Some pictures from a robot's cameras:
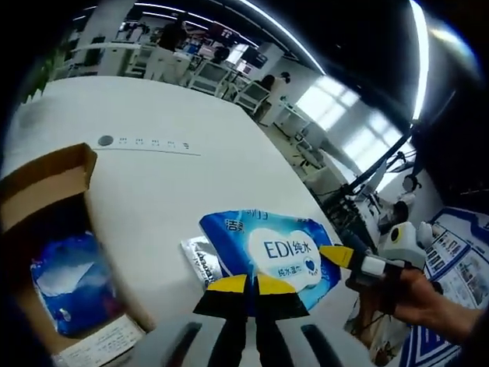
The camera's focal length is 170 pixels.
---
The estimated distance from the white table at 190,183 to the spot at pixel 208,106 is 0.5 m.
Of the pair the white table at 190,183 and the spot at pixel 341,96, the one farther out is the spot at pixel 341,96.
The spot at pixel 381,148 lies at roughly 2.8 m from the camera.
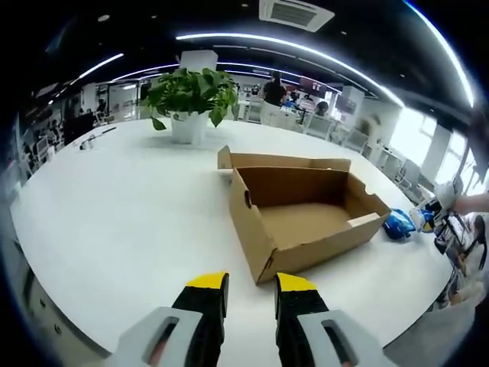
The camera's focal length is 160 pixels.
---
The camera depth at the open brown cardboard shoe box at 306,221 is 0.3 m.
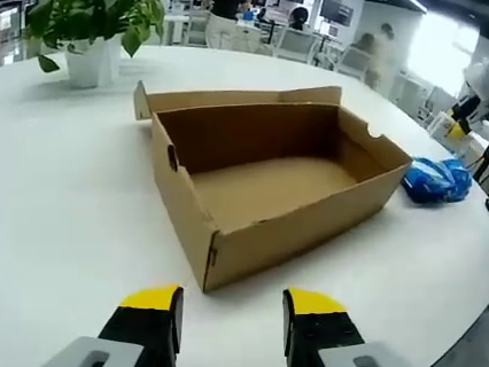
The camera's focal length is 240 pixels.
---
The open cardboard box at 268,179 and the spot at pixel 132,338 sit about 0.3 m from each other.
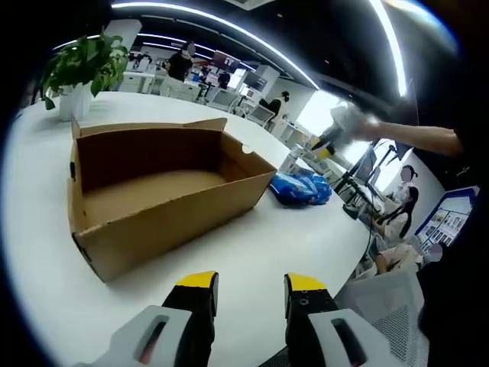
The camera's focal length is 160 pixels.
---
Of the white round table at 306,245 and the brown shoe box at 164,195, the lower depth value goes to the brown shoe box.
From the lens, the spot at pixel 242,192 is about 0.2 m away.
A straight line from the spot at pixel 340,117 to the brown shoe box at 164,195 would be 0.4 m long.
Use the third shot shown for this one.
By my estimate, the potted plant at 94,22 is 0.3 m from the camera.
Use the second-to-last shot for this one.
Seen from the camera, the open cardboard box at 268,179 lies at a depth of 0.3 m.
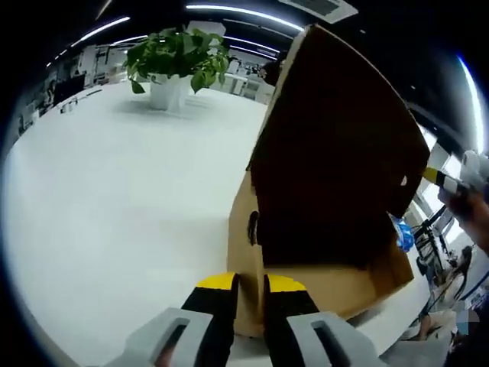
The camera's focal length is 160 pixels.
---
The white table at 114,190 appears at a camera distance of 0.2 m.
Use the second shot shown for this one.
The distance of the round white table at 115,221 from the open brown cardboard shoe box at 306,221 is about 0.4 m.
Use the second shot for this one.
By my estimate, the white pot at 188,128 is 0.5 m from the camera.
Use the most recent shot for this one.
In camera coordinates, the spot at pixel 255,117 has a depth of 0.6 m.
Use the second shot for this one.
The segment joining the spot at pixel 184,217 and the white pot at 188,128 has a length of 0.4 m.
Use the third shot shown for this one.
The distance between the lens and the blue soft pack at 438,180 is 0.3 m.
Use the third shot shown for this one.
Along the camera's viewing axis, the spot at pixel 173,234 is 0.2 m out.
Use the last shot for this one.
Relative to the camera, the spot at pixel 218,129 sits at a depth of 0.4 m.
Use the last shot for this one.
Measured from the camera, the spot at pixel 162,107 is 0.4 m away.
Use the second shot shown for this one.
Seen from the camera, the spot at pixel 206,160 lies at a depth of 0.4 m.
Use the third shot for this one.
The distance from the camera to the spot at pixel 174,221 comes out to 0.2 m.
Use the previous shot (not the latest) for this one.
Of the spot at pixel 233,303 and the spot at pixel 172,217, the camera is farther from the spot at pixel 233,303.
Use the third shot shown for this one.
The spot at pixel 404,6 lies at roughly 3.1 m from the camera.
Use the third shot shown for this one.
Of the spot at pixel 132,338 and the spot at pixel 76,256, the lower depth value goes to the spot at pixel 132,338.
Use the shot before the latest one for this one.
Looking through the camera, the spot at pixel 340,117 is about 0.3 m away.
